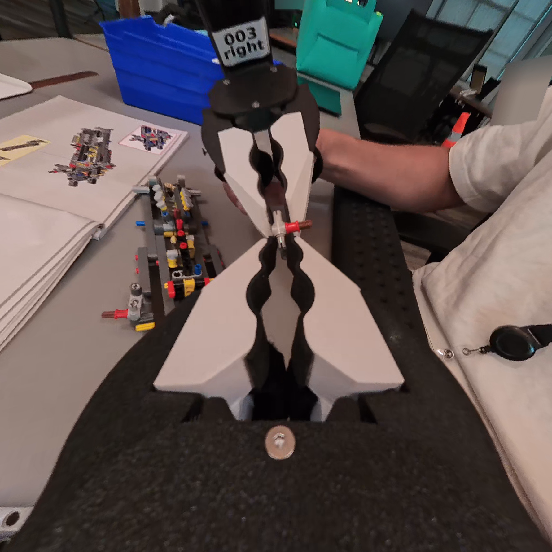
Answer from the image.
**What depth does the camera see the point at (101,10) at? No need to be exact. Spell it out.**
Three hundred fifty-nine centimetres

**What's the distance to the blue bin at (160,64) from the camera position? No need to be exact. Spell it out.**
Thirty-nine centimetres

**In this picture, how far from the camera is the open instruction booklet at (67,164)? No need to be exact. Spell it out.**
Twenty-nine centimetres

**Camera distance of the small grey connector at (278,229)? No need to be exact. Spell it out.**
Fifteen centimetres

